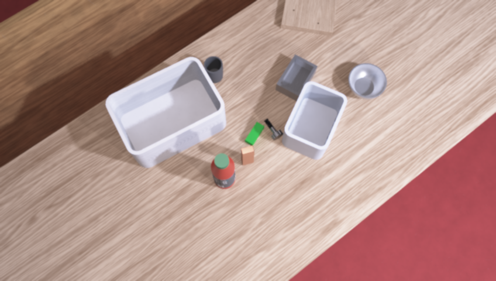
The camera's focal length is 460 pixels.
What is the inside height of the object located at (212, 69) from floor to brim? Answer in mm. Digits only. 57
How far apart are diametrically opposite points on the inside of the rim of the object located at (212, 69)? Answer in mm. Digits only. 39
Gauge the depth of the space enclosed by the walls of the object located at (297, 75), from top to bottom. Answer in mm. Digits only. 28
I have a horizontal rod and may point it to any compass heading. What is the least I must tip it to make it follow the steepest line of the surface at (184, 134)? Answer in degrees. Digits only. 89
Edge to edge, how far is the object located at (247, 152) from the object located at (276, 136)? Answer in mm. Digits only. 63
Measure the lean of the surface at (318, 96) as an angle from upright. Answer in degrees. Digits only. 0
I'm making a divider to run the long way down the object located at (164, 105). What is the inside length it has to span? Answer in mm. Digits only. 217
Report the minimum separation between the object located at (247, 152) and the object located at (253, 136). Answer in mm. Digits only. 26
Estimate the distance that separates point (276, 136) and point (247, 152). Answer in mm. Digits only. 112
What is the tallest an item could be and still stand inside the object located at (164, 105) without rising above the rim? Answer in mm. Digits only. 104
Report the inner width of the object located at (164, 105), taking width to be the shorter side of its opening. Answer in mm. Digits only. 142
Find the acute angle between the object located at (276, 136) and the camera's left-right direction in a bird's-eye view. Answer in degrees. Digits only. 56
